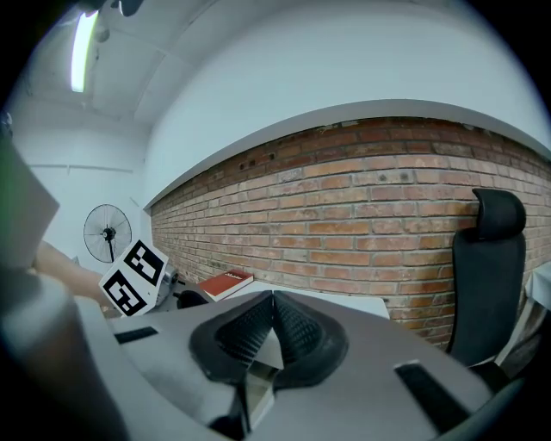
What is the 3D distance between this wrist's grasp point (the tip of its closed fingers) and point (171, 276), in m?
0.159

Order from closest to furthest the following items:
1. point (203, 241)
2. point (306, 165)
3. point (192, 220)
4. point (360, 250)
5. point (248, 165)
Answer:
point (360, 250), point (306, 165), point (248, 165), point (203, 241), point (192, 220)

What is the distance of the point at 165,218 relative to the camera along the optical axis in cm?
131.0

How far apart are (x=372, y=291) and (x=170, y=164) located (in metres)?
1.544

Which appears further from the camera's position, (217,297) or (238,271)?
(238,271)

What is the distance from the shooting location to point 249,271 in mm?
672

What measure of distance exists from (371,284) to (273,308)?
49.0cm

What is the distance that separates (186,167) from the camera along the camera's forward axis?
0.721m

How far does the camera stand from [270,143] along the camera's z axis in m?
0.573

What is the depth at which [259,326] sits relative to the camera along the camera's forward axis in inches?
3.31

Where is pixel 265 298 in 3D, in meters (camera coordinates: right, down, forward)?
(-0.008, 0.059, 0.095)

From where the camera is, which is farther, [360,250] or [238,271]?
[238,271]

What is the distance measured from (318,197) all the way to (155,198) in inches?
71.32

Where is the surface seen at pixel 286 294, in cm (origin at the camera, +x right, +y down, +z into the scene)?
(0.9, 5.8, 9.9)

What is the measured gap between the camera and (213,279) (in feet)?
1.936

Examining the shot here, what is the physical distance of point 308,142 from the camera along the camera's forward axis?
0.487 meters

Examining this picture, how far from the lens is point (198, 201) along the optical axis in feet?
2.924

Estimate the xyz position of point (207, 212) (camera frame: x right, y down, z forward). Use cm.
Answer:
(-47.2, -8.1, 83.6)

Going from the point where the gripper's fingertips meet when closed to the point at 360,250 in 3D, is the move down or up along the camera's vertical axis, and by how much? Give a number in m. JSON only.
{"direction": "down", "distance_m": 0.042}

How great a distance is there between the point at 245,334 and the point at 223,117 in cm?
81.3

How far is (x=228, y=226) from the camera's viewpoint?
732 millimetres

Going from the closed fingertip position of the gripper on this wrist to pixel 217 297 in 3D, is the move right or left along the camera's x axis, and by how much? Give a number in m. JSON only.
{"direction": "left", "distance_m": 0.222}

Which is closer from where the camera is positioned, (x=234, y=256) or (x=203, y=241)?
(x=234, y=256)

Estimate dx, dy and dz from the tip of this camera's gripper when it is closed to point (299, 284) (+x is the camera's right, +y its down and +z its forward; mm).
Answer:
(111, 214, 431)

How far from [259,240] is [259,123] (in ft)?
1.687

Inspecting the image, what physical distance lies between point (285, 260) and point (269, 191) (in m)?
0.323

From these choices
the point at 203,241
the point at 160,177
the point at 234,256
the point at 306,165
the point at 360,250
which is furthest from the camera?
the point at 160,177
